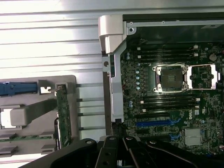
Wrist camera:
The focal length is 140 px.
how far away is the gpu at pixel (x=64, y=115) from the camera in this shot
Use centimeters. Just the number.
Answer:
32.0
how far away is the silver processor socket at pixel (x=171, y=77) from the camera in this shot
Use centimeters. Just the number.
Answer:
36.2
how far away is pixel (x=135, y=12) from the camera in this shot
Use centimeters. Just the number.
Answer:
37.2
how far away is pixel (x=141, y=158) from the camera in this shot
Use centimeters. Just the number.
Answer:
7.9
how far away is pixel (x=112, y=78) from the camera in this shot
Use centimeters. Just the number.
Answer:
22.6
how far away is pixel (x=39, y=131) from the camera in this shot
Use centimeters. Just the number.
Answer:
37.2
